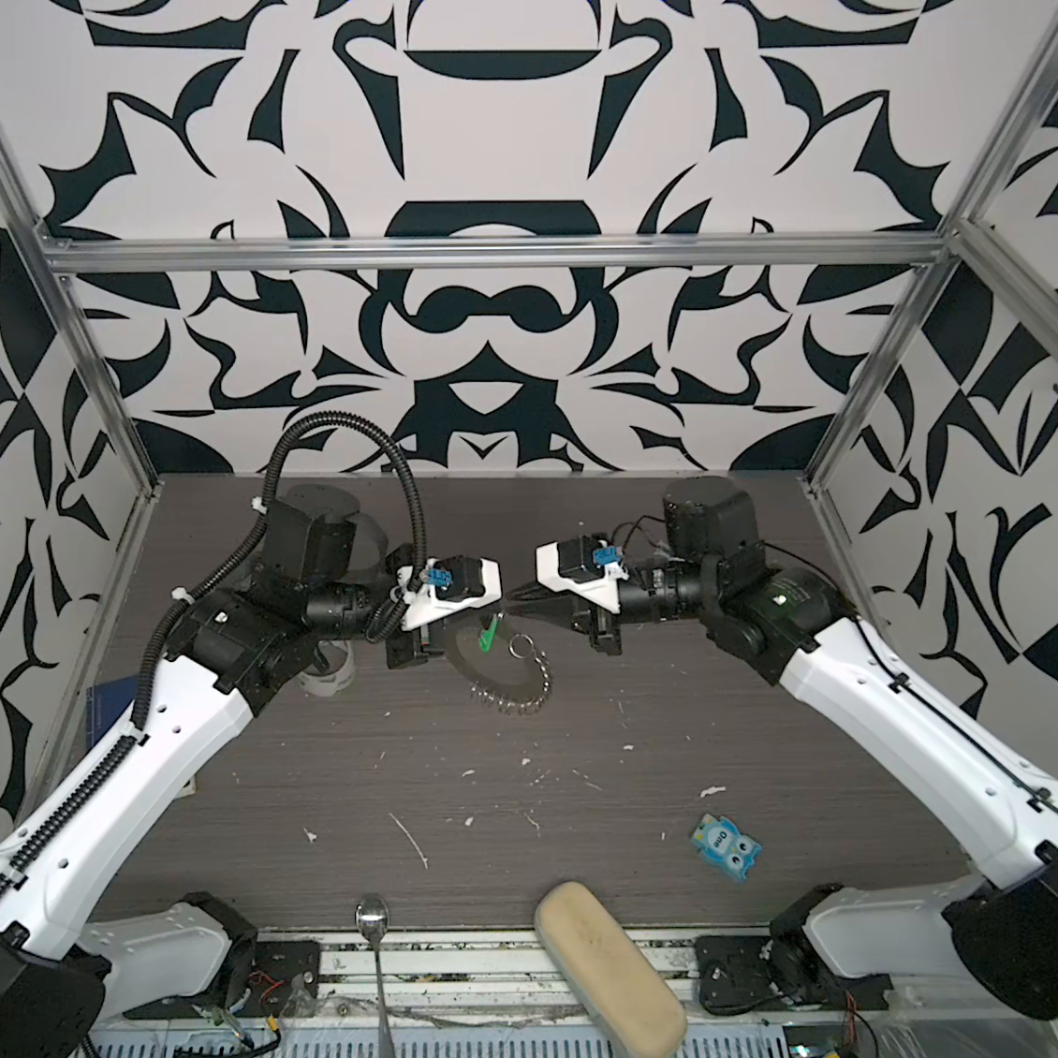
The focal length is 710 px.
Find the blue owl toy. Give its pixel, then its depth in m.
(718, 840), 0.831 m
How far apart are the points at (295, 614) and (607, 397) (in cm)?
78.4
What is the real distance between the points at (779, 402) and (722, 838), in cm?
70.8
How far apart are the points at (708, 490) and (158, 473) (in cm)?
101.3
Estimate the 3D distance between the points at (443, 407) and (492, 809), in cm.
62.8
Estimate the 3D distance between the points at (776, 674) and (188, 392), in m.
0.965
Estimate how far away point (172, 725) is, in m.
0.453
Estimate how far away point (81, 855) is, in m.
0.408
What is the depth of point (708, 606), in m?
0.560
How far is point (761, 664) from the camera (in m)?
0.547
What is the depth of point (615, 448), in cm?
124.0
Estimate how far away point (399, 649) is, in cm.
60.8
